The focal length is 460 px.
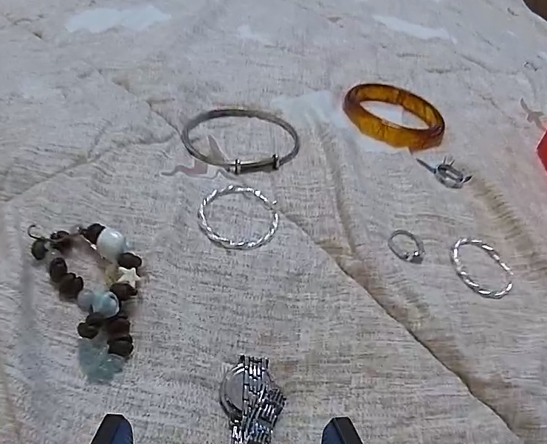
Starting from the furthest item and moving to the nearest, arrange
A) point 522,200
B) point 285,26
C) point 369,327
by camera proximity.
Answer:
point 285,26 → point 522,200 → point 369,327

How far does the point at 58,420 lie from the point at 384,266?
0.525ft

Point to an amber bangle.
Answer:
[393,118]

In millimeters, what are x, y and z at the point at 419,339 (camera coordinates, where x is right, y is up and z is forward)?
(67, -50, 193)

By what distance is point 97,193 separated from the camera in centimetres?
21.2

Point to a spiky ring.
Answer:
(449, 172)

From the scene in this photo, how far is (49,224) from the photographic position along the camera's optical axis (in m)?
0.20

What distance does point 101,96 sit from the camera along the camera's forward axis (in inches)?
10.98

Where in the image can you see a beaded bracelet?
(90,288)

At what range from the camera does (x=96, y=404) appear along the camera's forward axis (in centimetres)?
14.9

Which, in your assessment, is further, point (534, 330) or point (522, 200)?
point (522, 200)

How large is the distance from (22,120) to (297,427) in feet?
0.77

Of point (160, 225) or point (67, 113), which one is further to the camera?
point (67, 113)

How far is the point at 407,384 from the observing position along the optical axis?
0.576ft

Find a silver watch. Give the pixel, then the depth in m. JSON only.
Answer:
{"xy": [252, 420], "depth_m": 0.156}

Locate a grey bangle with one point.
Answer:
(240, 144)

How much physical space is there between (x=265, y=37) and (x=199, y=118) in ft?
0.53

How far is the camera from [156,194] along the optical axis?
22.0cm

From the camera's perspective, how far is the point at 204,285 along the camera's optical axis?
192mm

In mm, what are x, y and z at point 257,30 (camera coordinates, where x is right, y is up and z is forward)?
(-11, 183, 405)

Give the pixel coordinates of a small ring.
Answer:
[406, 248]

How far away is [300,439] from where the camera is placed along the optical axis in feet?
0.51

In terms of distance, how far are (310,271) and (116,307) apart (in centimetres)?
8.8
